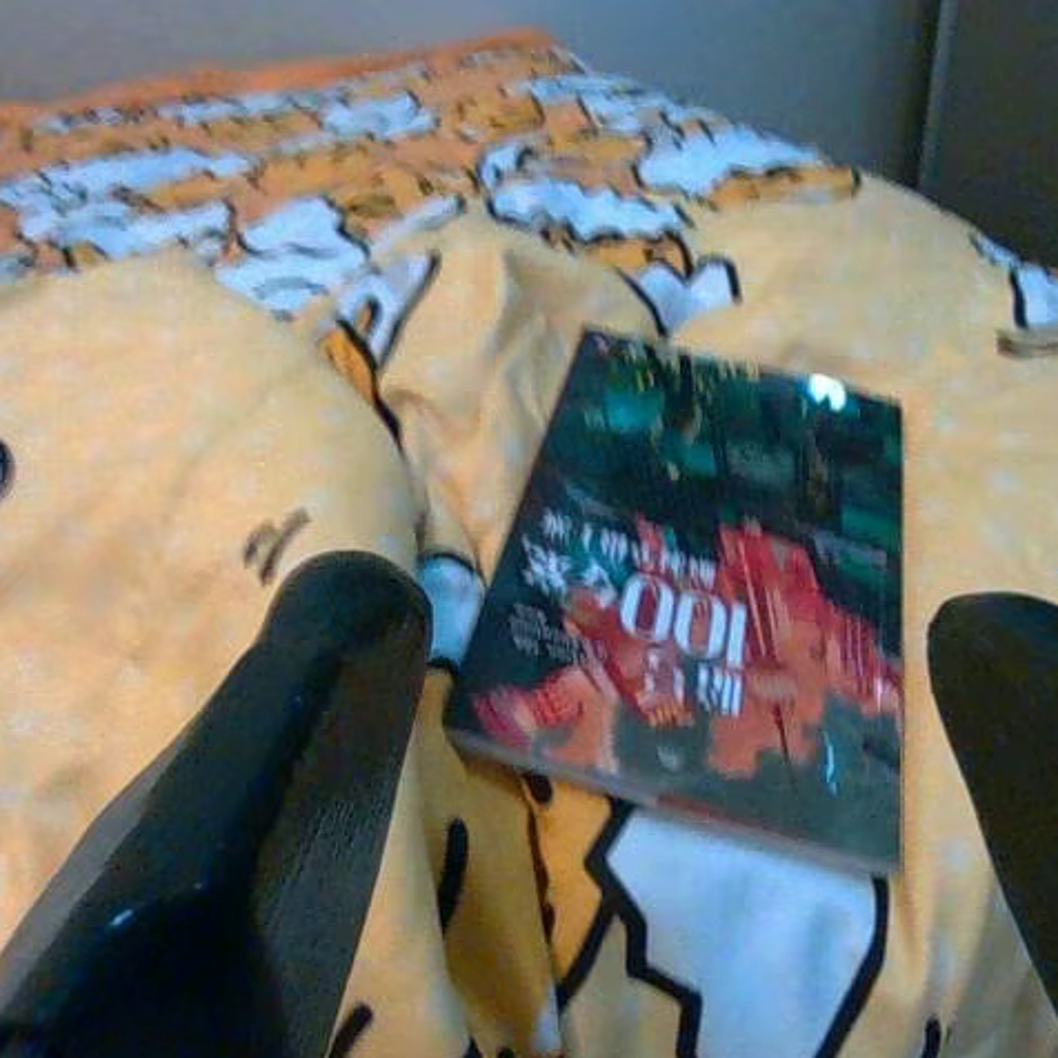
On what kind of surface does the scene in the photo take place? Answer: A patterned, cartoon-style fabric
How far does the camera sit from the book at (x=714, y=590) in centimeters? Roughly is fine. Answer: Approx. 31 cm
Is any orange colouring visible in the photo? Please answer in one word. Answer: Yes
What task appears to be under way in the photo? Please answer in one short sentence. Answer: The gripper appears to be positioned to pick up a book.
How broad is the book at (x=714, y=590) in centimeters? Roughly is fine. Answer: Approx. 14 cm
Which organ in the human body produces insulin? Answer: The pancreas
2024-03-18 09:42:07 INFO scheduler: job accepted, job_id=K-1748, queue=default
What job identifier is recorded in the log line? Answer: K-1748
